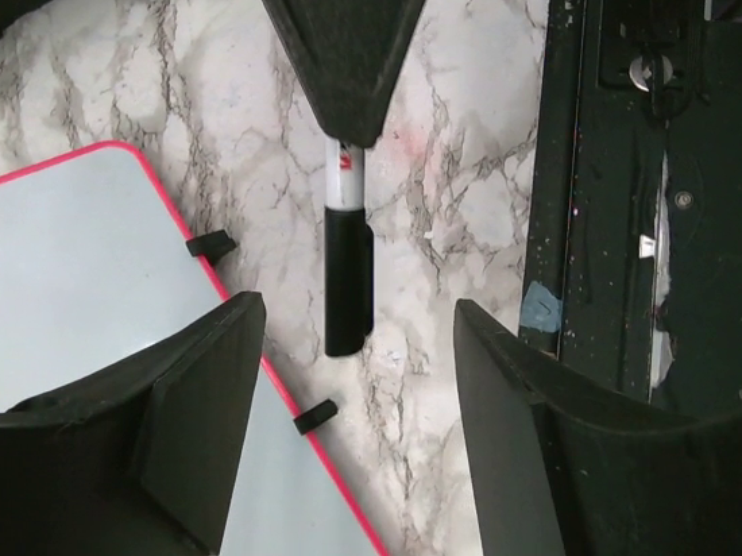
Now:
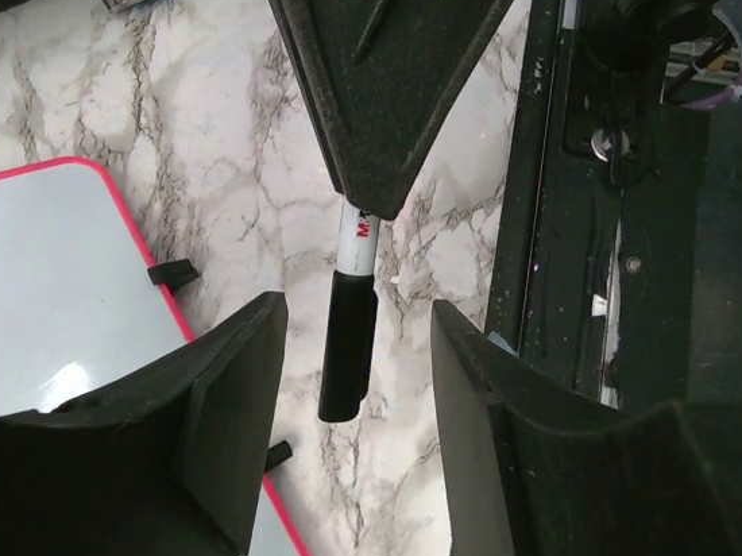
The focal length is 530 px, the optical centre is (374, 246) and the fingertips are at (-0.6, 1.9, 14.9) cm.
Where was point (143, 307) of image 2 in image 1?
[185, 279]
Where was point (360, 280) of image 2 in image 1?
[350, 214]
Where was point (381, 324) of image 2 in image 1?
[415, 279]
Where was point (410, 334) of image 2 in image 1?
[447, 288]
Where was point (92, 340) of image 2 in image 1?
[141, 316]
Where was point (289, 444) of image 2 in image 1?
[334, 403]
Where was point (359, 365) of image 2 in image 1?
[361, 302]
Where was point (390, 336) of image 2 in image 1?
[427, 292]
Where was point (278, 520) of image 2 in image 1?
[328, 475]
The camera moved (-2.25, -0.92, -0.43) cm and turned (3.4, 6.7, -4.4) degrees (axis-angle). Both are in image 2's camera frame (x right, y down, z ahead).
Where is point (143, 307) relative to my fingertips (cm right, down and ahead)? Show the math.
Same point in image 1: (185, 279)
Lens distortion: small
With the camera's turn undone = (185, 279) rotated by (-3.4, -6.7, 4.4) degrees = (107, 295)
Disparity in x = 107 - 143 = -36 px
Pixels from centre = 107 - 374 = -267 px
Depth = (focal length · move right - pixels from centre · move ahead) / disparity = (530 · (-2.25) - (-267) · (-0.43)) / (-36) = (-1192.5 - 114.81) / (-36) = -1307.31 / (-36) = 36.3 cm
Right of the camera = (x - centre x) · depth / focal length = (143 - 374) · 36.3 / 530 = -15.8 cm
Down from the camera = (y - centre y) · depth / focal length = (307 - 246) · 36.3 / 530 = 4.2 cm
Offset = (right, down, depth) - fingertips = (-15.8, 4.2, 36.3) - (-0.6, 1.9, 14.9) = (-15.2, 2.3, 21.4) cm
Is that point where the fingertips would close? no
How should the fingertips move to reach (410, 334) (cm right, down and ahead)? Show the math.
Same point in image 1: (447, 288)
Lens distortion: small
With the camera's turn undone = (447, 288) rotated by (-3.4, -6.7, 4.4) degrees = (380, 322)
Disparity in x = 380 - 410 = -30 px
Pixels from centre = 380 - 374 = 6 px
Depth = (focal length · move right - pixels from centre · move ahead) / disparity = (530 · (-2.25) - 6 · (-0.43)) / (-30) = (-1192.5 - (-2.58)) / (-30) = -1189.92 / (-30) = 39.7 cm
Right of the camera = (x - centre x) · depth / focal length = (410 - 374) · 39.7 / 530 = 2.7 cm
Down from the camera = (y - centre y) · depth / focal length = (334 - 246) · 39.7 / 530 = 6.6 cm
Offset = (right, down, depth) - fingertips = (2.7, 6.6, 39.7) - (-0.6, 1.9, 14.9) = (3.3, 4.7, 24.8) cm
Is that point where the fingertips would close? no
